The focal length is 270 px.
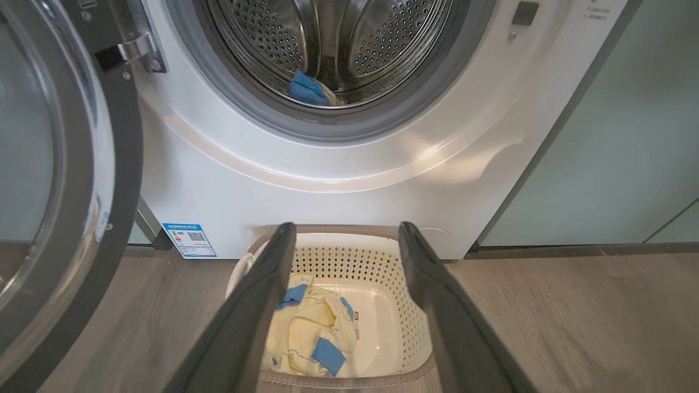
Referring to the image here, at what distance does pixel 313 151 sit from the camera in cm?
38.5

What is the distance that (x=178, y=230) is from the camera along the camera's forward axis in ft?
1.576

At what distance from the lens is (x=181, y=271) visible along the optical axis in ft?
1.875

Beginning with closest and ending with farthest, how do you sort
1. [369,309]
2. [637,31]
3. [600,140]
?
[637,31] < [600,140] < [369,309]

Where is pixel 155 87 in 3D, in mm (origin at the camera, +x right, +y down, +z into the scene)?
(-228, -122, 308)

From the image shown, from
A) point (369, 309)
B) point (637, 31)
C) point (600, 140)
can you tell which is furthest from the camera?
point (369, 309)

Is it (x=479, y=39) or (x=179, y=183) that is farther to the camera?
(x=179, y=183)

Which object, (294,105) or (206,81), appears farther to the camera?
(294,105)

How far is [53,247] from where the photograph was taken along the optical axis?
0.611ft

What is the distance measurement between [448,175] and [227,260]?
49.3 cm

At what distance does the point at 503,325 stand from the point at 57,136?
685 millimetres

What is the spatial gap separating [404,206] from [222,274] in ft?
1.348

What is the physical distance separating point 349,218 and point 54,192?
359 mm

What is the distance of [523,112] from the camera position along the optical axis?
0.331 meters

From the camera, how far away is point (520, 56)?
0.297m

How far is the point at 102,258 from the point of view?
261 mm

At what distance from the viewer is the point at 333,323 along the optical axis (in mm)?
419

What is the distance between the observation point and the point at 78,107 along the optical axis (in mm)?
160

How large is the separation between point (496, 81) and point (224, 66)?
12.57 inches

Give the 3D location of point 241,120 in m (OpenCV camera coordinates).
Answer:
(-0.140, -0.091, 0.347)

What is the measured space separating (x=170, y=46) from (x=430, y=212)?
16.75 inches

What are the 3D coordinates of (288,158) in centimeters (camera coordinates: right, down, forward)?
(-8.9, -4.7, 39.1)

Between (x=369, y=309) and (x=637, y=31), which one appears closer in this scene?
(x=637, y=31)
